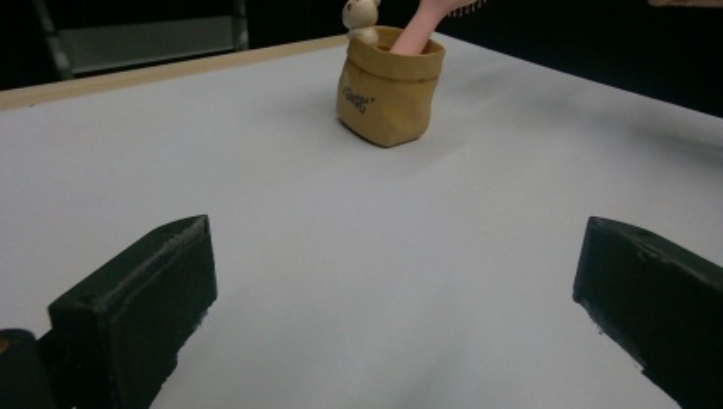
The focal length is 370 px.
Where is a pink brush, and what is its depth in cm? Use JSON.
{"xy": [410, 36], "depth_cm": 29.1}
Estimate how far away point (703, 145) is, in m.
0.405
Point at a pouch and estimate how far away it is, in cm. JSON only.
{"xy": [387, 80], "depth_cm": 27.5}
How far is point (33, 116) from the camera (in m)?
0.281
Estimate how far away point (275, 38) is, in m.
1.913
